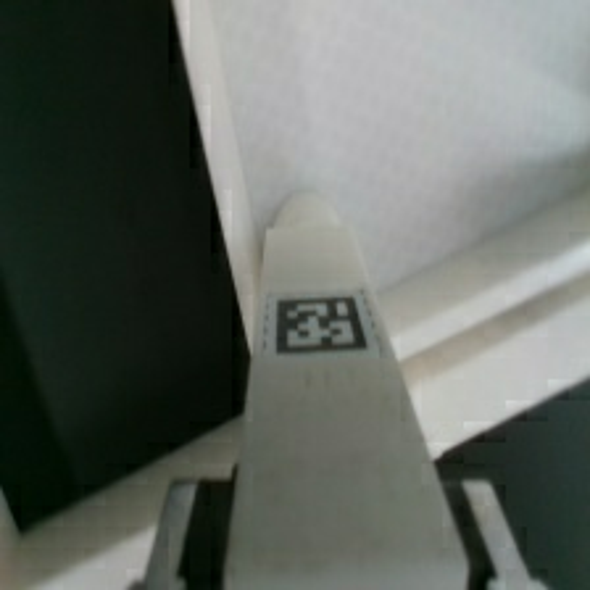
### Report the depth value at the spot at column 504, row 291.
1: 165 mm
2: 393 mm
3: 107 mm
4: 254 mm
1

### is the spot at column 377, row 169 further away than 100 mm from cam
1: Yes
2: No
1

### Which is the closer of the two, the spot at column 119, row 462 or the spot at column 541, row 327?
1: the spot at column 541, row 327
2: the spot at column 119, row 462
1

